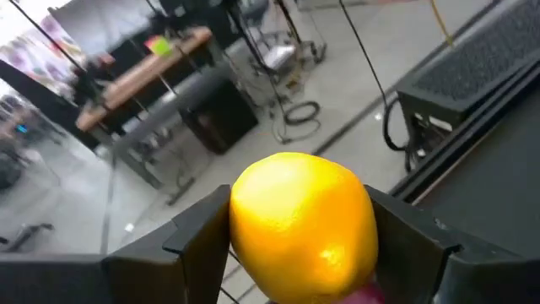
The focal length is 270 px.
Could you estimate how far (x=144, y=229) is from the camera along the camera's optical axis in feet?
7.142

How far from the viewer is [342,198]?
0.267 ft

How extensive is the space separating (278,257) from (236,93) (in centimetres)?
227.0

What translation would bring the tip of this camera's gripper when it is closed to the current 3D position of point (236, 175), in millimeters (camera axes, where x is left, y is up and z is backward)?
(279, -135, -1966)

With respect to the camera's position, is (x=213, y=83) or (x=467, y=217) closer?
(x=467, y=217)

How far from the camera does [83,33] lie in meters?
3.051

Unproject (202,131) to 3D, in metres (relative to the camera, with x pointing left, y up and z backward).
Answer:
(0.572, 0.194, -2.262)

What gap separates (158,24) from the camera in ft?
8.100

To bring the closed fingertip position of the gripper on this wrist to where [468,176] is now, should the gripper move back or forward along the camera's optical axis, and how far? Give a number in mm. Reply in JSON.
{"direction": "forward", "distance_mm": 187}

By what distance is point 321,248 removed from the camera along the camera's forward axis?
74 mm

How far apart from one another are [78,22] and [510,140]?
389.7 cm

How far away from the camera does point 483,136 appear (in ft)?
1.044

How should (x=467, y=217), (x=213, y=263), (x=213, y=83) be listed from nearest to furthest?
1. (x=213, y=263)
2. (x=467, y=217)
3. (x=213, y=83)

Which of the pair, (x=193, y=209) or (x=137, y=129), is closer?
(x=193, y=209)

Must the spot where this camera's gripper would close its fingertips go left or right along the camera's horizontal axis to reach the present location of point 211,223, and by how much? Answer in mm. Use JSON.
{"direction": "left", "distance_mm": 27}

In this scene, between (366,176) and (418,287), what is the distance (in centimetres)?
145.4

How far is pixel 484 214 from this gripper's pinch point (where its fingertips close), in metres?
0.252

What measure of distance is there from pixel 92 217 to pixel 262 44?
280.0cm

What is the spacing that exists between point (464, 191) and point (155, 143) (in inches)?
106.41

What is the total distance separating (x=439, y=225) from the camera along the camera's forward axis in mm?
70

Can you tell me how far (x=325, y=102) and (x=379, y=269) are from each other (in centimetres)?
216.7

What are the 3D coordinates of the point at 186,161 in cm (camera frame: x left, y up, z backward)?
(82.1, -6.7, -263.3)

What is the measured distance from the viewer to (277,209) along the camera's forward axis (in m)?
0.080

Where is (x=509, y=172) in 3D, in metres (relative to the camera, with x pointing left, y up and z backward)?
(-0.243, -0.018, -0.278)

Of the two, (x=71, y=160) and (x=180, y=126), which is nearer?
(x=180, y=126)

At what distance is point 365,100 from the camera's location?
6.309 ft

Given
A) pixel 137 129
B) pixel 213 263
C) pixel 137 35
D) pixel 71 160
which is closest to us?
pixel 213 263
